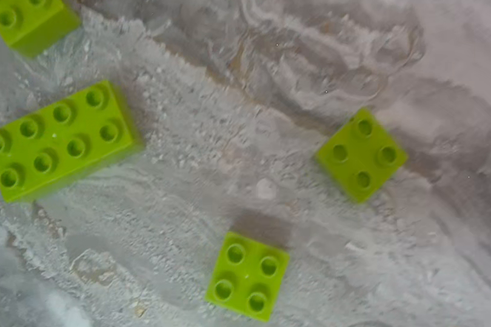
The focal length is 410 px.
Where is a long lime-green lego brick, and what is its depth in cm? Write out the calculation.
Position in the image: (80, 133)
Edge pixels: (44, 107), (77, 178)
Apparent size = √((77 − 44)² + (178 − 107)²) = 78 px
Physical size ≈ 3.5 cm
Depth = focal length × physical size ÷ apparent size = 410 × 3.5 ÷ 78 = 18.4 cm
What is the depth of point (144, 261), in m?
0.209
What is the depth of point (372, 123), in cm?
19.1
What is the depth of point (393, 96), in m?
0.215
